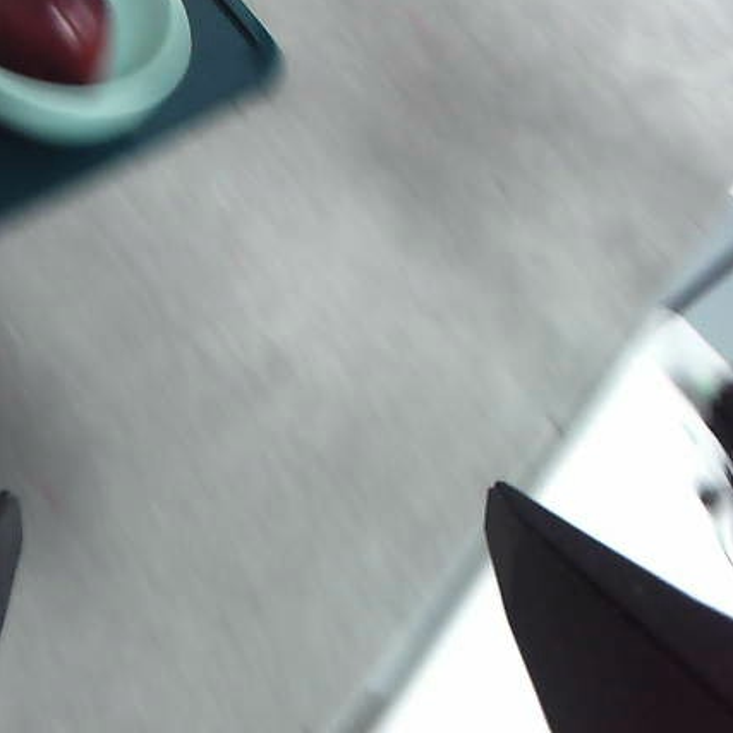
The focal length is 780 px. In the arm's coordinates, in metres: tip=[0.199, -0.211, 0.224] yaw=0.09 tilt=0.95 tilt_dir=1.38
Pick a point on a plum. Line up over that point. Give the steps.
Plum: pixel (42, 24)
Spot straight below the gripper: (60, 672)
Error right in the image ≈ -0.051 m
Error up in the image ≈ 0.257 m
Image right, in the arm's axes = (cos(yaw), sin(yaw)) = (cos(0.09), sin(0.09)) = (0.996, 0.090)
Image up, in the arm's axes = (-sin(yaw), cos(yaw)) = (-0.090, 0.996)
Move = error right · image right + error up · image up = -0.051 · (0.996, 0.090) + 0.257 · (-0.090, 0.996) = (-0.074, 0.251) m
New position = tip + move = (0.199, -0.211) + (-0.074, 0.251) = (0.125, 0.040) m
Distance to move = √((-0.074)² + 0.251²) = 0.262 m
Already lined up (within 0.02 m)? 0.262 ≥ 0.02, so no
